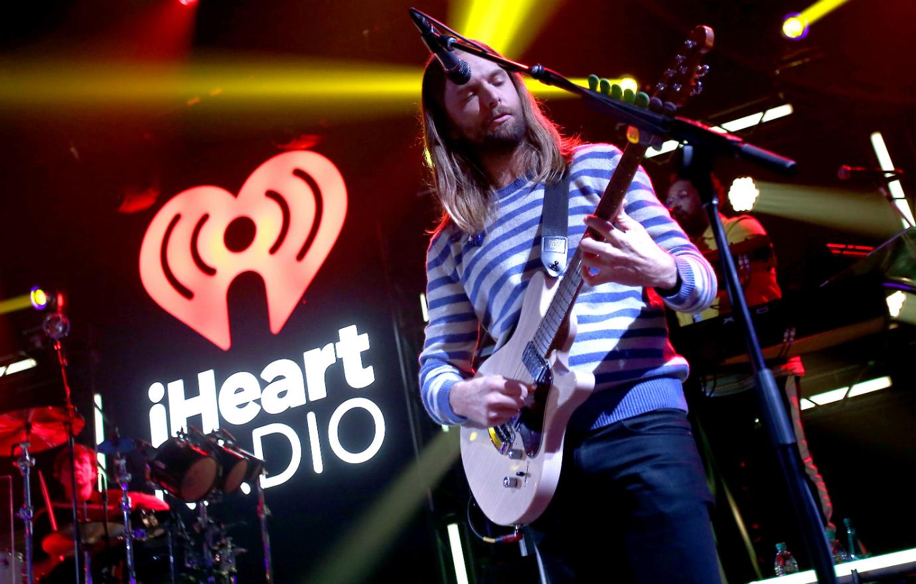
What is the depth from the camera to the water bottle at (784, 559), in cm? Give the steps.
Edges: (784, 542), (784, 575)
Actual span across the line of sight ≈ 18.9 cm
Span in pixels = 575 - 542 = 33 px
Focal length ≈ 800 px
Depth = focal length · actual span / span in pixels = 800 · 18.9 / 33 = 458.2 cm
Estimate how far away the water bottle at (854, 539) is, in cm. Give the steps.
Edges: (842, 519), (863, 558)
Actual span across the line of sight ≈ 25.6 cm
Span in pixels = √((863 - 842)² + (558 - 519)²) = 44 px
Depth = focal length · actual span / span in pixels = 800 · 25.6 / 44 = 465.5 cm
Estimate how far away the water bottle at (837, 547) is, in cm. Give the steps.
Edges: (830, 526), (842, 563)
Actual span across the line of sight ≈ 20.4 cm
Span in pixels = √((842 - 830)² + (563 - 526)²) = 39 px
Depth = focal length · actual span / span in pixels = 800 · 20.4 / 39 = 418.5 cm
